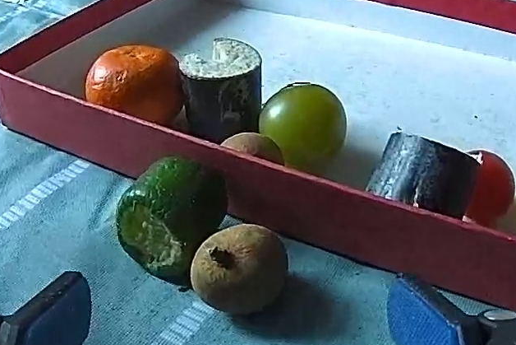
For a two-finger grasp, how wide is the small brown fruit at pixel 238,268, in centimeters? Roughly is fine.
3 centimeters.
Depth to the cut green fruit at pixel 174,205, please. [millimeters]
194 millimeters.
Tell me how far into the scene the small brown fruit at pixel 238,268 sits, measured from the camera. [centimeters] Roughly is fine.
17 centimeters.
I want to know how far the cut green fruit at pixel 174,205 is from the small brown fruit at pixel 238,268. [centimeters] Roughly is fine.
3 centimeters.
